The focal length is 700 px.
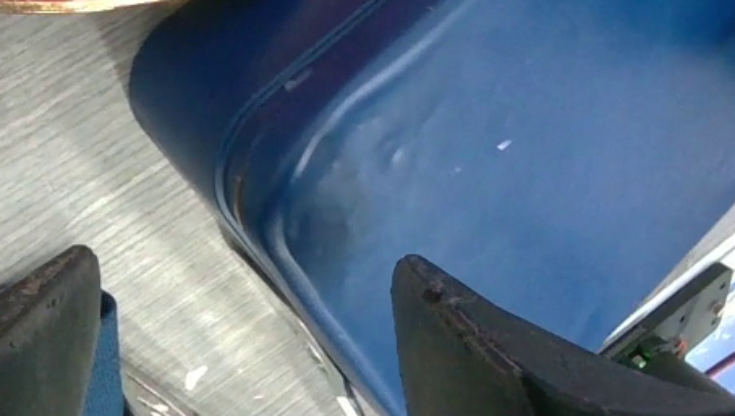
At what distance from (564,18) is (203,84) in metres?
0.089

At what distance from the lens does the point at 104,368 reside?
19.7cm

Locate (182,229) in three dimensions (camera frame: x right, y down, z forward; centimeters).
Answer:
(-5.9, 0.7, 21.7)

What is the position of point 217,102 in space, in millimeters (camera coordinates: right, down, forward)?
(-33, -23, 151)

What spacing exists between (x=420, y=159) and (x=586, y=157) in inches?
2.76

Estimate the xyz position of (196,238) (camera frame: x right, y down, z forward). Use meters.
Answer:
(-0.056, 0.010, 0.223)

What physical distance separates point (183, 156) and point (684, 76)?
0.512ft

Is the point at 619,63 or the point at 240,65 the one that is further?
the point at 619,63

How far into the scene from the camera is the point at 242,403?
280mm

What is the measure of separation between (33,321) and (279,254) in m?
0.068

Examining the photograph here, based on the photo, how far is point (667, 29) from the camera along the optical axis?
21.0cm

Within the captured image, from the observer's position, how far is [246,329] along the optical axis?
0.854ft

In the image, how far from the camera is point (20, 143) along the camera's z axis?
0.556ft

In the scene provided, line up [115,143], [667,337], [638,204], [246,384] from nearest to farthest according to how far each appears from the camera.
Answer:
[115,143], [638,204], [246,384], [667,337]

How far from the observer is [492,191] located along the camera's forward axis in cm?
19.5

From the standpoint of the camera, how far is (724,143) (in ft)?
0.877

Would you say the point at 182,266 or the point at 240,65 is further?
the point at 182,266

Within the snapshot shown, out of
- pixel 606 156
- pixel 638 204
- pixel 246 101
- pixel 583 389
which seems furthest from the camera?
pixel 638 204

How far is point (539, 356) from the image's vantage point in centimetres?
9.2

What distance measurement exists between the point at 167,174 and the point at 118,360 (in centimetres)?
5.8

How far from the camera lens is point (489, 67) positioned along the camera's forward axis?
0.168 metres

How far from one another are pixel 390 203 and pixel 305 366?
144mm

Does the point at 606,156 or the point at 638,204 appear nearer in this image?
the point at 606,156
